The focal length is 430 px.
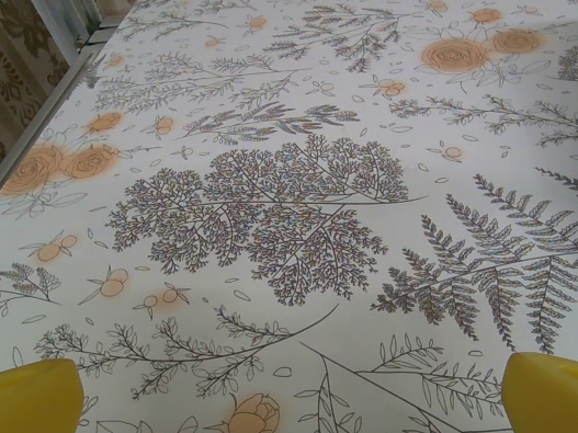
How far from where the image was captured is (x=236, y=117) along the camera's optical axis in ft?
0.882

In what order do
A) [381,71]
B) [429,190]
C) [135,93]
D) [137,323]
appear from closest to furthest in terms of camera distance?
1. [137,323]
2. [429,190]
3. [381,71]
4. [135,93]

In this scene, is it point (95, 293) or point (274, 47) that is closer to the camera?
point (95, 293)

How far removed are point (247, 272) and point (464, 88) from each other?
172 mm

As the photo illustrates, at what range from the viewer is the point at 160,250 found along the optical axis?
0.687 feet

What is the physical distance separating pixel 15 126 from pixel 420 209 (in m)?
0.359

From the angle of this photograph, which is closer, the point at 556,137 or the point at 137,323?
the point at 137,323

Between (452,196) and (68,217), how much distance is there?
0.202 m

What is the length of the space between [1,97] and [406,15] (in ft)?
1.121

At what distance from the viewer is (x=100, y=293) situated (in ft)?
0.649

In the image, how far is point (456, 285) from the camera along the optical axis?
0.578ft

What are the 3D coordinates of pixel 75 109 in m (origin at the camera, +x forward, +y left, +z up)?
(0.303, 0.154, 0.077)

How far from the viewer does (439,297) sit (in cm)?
17.4

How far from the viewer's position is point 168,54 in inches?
13.19

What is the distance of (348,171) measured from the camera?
22.6 centimetres

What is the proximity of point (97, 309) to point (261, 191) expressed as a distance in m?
0.098

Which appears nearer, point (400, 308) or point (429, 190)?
point (400, 308)

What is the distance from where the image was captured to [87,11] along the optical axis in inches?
17.10

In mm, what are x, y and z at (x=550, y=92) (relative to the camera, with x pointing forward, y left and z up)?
(244, -149, 71)

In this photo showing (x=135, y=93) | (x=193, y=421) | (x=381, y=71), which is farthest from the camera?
(x=135, y=93)

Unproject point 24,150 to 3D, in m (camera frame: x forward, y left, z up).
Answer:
(0.322, 0.203, 0.050)

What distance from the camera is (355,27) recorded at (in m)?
0.319

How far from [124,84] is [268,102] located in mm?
119
